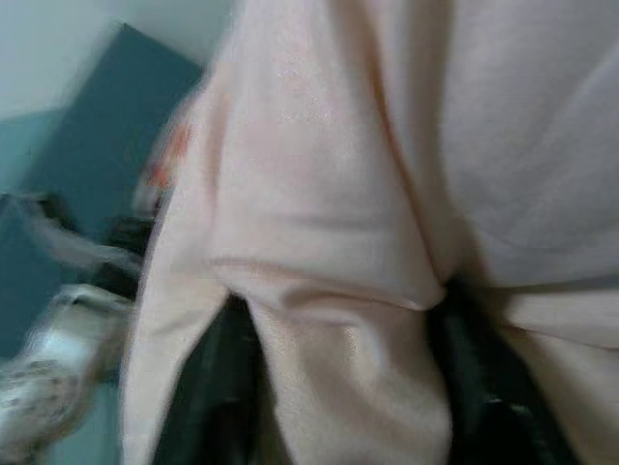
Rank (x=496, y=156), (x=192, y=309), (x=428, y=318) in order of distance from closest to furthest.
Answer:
(x=496, y=156) < (x=428, y=318) < (x=192, y=309)

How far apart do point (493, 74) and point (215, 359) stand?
67mm

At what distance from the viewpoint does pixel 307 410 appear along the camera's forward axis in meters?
0.072

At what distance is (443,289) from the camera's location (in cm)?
8.5

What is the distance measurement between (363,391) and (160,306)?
0.072m

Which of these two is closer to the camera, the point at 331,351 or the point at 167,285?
the point at 331,351

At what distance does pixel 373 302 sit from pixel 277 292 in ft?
0.063

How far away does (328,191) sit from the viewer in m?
0.067

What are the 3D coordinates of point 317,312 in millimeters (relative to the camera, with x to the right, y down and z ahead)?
(1, 17, 77)

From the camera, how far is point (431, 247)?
0.254 feet

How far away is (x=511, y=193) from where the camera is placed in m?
0.064

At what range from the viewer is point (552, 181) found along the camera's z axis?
0.196 ft

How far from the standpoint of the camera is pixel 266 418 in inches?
2.91

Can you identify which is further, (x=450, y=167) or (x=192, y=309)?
(x=192, y=309)

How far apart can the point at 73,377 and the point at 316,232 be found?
27.5cm

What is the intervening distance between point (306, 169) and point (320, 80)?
15 mm

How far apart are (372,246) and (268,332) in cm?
2.8

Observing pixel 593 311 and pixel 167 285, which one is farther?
pixel 167 285

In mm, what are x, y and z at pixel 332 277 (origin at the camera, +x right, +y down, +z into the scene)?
(4, 9, 74)

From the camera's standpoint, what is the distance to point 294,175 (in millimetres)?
70

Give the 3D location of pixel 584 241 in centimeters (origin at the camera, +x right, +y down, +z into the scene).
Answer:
(4.5, 0.2, 6.5)

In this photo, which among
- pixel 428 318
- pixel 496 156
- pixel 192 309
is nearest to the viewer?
pixel 496 156

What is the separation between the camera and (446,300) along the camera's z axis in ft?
0.276
